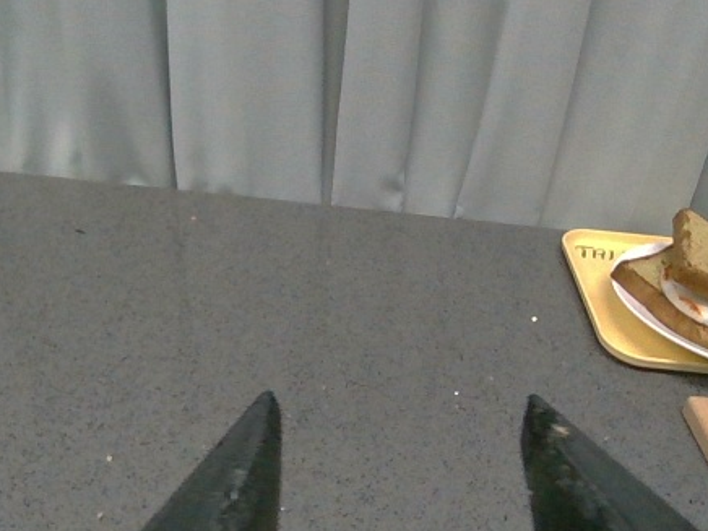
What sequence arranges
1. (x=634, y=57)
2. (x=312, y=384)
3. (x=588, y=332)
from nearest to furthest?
(x=312, y=384), (x=588, y=332), (x=634, y=57)

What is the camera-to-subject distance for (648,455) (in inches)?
17.97

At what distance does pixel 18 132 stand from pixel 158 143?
0.171 m

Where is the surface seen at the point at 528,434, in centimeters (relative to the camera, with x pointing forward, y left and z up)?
(9.4, -2.5, -2.5)

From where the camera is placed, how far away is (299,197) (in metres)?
0.757

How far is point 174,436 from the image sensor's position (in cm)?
43.2

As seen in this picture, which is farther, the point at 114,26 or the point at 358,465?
the point at 114,26

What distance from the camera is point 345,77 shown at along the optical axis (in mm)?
673

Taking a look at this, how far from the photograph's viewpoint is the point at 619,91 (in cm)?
66.4

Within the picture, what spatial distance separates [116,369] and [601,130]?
529 mm

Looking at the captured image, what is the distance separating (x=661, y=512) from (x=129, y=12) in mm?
716

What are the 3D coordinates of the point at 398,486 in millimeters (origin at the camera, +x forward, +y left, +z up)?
(412, -29, -142)

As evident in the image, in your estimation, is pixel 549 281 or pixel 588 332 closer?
pixel 588 332

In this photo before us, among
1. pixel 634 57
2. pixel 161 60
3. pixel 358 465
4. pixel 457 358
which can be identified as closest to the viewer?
pixel 358 465

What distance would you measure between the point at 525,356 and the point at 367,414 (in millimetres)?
156

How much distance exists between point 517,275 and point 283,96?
12.12 inches

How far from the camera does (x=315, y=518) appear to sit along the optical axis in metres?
0.384

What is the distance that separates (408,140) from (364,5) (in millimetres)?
150

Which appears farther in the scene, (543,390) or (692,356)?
(692,356)

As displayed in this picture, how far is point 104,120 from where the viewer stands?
73.2cm

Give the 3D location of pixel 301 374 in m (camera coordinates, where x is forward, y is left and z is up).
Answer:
(0.498, 0.041, -0.084)

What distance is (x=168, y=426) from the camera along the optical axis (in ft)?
1.445

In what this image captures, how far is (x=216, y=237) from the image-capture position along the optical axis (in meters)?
0.679
